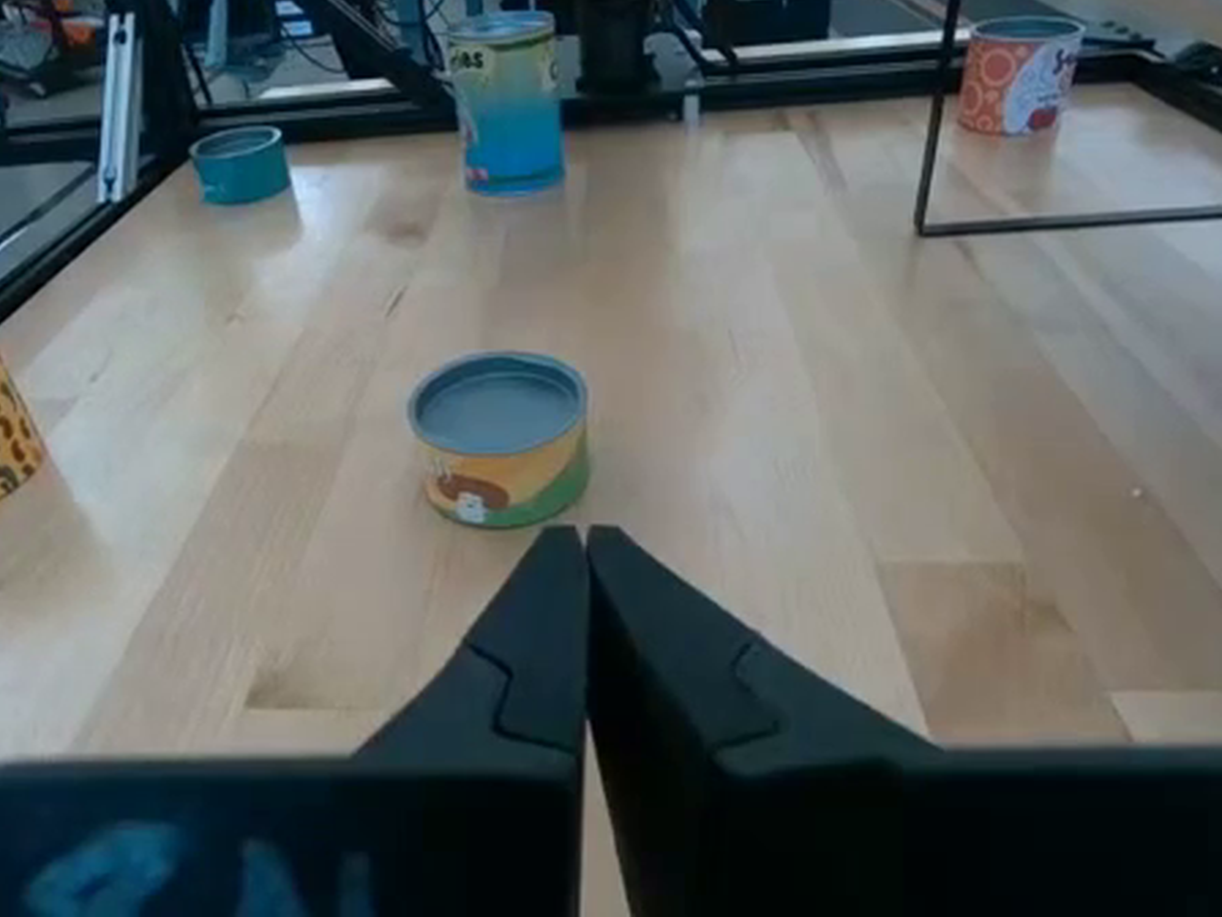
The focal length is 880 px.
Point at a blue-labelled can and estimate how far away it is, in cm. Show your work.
Location: (500, 42)
Endpoints: (498, 15), (512, 192)
Size in pixels = √((512 - 498)² + (192 - 15)²) = 178 px
Real size ≈ 10.6 cm
Distance = focal length × real size / size in pixels = 880 × 10.6 / 178 = 52.4 cm
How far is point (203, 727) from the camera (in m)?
0.25
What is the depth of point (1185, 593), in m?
0.26
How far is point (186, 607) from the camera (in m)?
0.29
